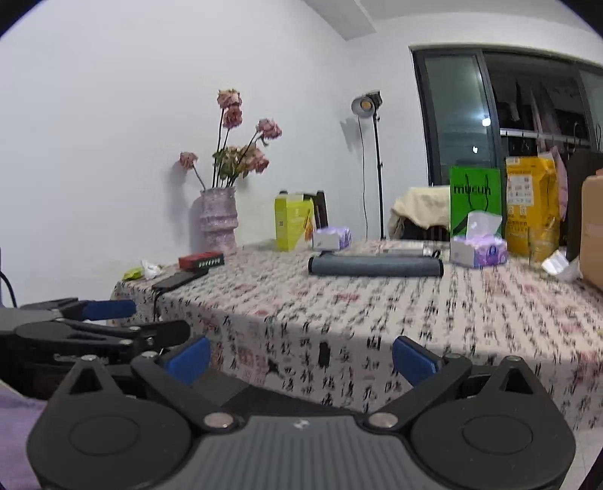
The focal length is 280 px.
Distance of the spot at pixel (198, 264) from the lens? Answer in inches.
I'd estimate 29.5 inches.

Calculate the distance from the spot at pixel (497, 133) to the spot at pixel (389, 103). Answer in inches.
Approximately 38.5 inches.

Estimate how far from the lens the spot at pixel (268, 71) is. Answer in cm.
Around 120.5 centimetres.

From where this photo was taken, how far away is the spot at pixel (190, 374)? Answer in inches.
Roughly 4.2 inches from the viewpoint.

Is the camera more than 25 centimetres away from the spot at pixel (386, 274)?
Yes

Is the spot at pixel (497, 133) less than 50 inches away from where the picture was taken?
No

